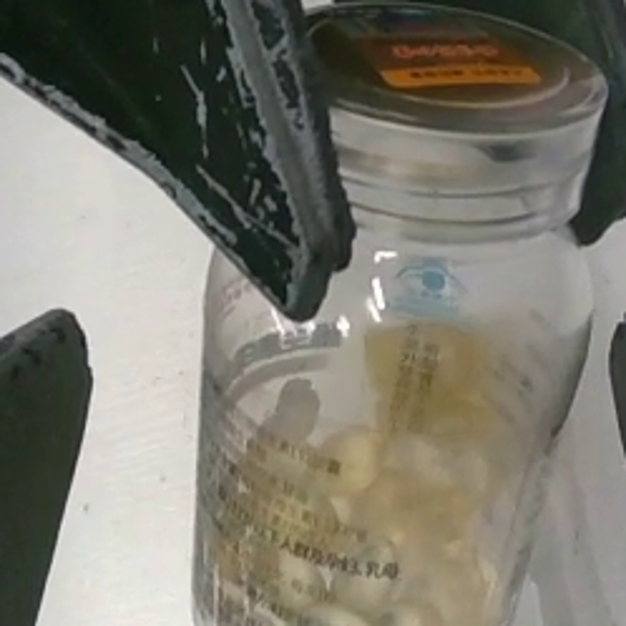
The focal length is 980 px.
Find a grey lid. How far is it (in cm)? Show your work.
Pixel: (461, 109)
Endpoints: (329, 103), (597, 124)
Size in pixels = √((597 − 329)² + (124 − 103)²) = 269 px
Physical size ≈ 2.9 cm
Depth = focal length × physical size / size in pixels = 980 × 2.9 / 269 = 10.6 cm
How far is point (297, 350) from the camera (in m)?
0.115
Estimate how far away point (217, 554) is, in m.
0.138
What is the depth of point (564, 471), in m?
0.316
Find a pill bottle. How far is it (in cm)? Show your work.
Pixel: (375, 433)
Endpoints: (205, 322), (561, 421)
Size in pixels = √((561 − 205)² + (421 − 322)²) = 370 px
Physical size ≈ 4.7 cm
Depth = focal length × physical size / size in pixels = 980 × 4.7 / 370 = 12.4 cm
